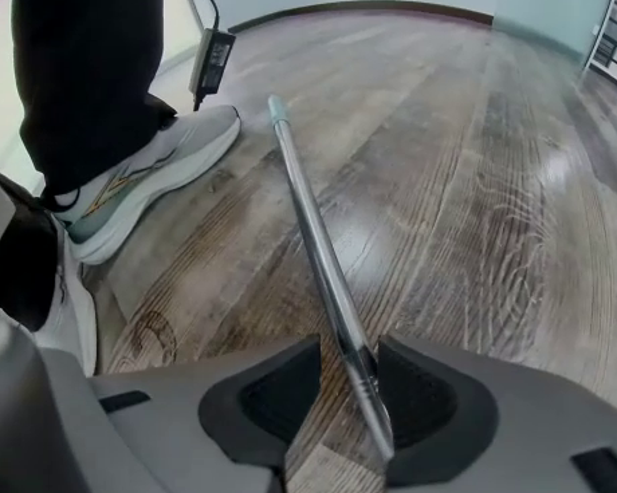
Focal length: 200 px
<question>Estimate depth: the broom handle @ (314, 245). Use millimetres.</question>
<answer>About 139 millimetres</answer>
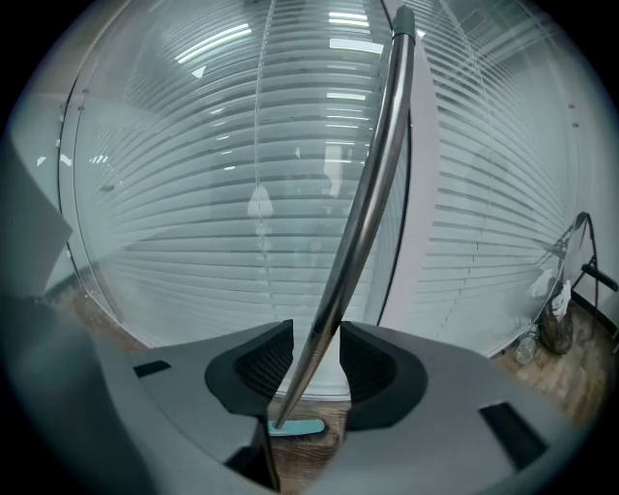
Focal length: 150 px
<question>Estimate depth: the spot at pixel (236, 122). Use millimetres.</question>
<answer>About 143 millimetres</answer>
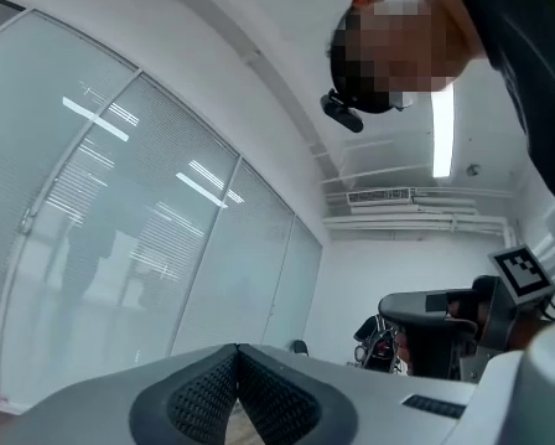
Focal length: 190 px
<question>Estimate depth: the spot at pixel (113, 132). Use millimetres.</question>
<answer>About 790 millimetres</answer>
